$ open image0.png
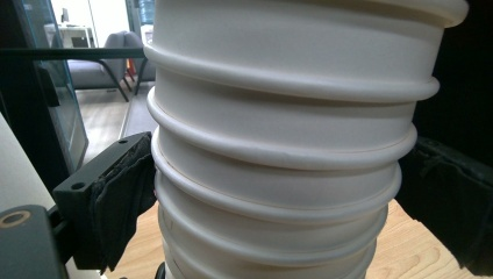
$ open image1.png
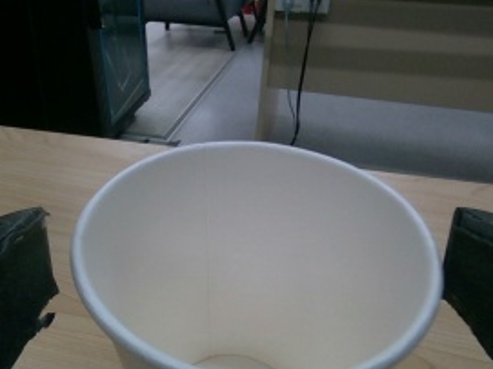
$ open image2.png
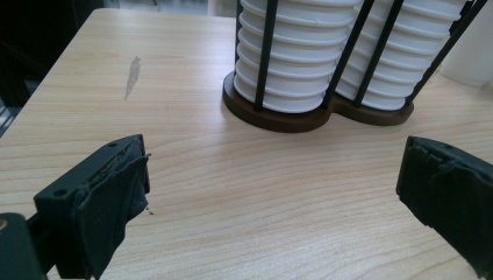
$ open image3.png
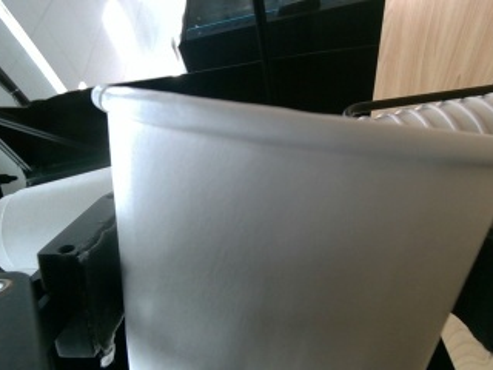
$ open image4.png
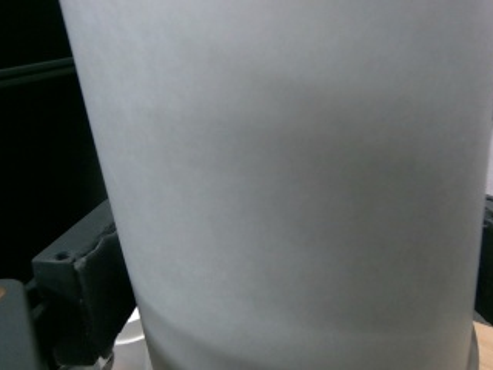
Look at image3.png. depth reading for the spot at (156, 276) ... 6.5 centimeters
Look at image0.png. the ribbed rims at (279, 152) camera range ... 4.6 centimeters
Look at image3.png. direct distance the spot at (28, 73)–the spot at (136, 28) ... 181.7 centimeters
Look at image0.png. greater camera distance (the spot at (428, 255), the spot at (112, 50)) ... the spot at (112, 50)
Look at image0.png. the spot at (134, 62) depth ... 355.8 centimeters
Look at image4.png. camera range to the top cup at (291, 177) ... 4.6 centimeters
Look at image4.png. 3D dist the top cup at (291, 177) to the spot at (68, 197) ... 106.7 centimeters
